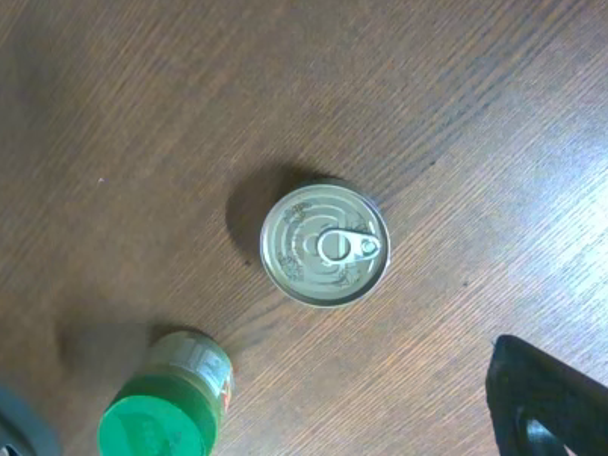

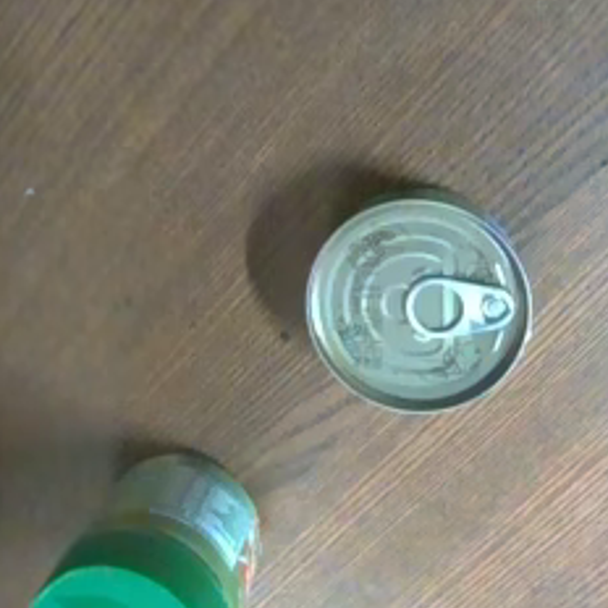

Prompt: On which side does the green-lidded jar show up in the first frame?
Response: left

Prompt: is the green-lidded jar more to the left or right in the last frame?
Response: left

